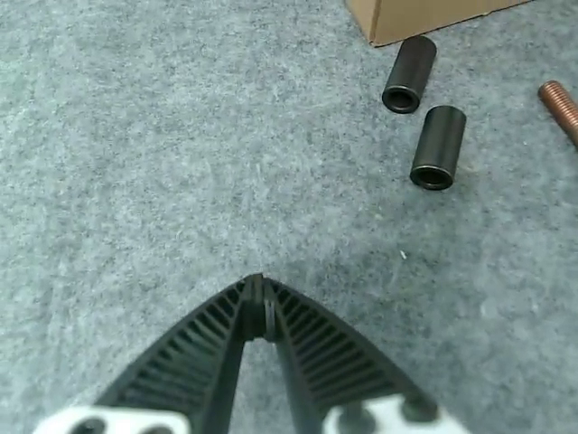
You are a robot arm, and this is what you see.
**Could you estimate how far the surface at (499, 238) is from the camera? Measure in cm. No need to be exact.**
17 cm

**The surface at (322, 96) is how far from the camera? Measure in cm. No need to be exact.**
21 cm

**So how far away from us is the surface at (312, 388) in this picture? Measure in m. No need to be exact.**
0.08 m

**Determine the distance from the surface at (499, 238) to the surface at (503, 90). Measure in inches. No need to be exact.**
3 in

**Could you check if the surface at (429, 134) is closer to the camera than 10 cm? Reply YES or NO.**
NO

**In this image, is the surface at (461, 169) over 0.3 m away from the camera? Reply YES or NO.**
NO

